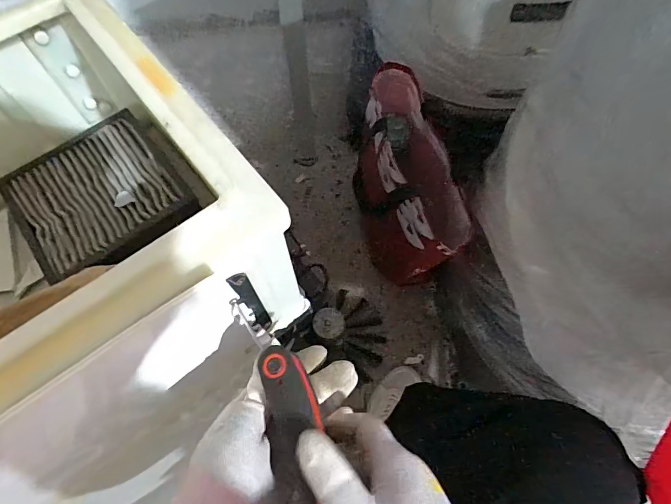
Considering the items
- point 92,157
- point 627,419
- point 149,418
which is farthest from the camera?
point 92,157

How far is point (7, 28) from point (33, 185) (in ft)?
0.60

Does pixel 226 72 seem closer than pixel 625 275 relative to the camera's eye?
No

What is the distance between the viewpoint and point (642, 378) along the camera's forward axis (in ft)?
1.36

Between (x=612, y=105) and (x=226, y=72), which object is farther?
(x=226, y=72)

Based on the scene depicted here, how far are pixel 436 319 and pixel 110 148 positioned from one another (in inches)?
26.24

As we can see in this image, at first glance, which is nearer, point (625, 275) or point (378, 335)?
point (625, 275)

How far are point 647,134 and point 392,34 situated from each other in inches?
25.13

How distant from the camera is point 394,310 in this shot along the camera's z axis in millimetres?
874

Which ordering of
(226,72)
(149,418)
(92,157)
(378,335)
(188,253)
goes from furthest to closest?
(226,72), (378,335), (92,157), (149,418), (188,253)

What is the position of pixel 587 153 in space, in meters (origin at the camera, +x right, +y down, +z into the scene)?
(0.268, -0.104, 0.426)

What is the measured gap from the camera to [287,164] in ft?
3.61

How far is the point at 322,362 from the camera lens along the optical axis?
30.1cm

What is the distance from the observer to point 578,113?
43.7 centimetres

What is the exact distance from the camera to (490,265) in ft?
2.00

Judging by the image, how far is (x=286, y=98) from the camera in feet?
3.59

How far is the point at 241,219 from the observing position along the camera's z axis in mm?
295

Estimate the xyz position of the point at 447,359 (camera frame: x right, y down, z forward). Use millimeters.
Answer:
(231, 220, 822)

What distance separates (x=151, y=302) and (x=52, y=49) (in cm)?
39.3

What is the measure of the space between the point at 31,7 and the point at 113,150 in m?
0.17

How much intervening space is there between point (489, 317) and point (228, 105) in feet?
3.12

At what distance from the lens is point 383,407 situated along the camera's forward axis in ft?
2.29

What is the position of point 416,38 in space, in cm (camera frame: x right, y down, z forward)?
(16.8, -44.1, 82.8)
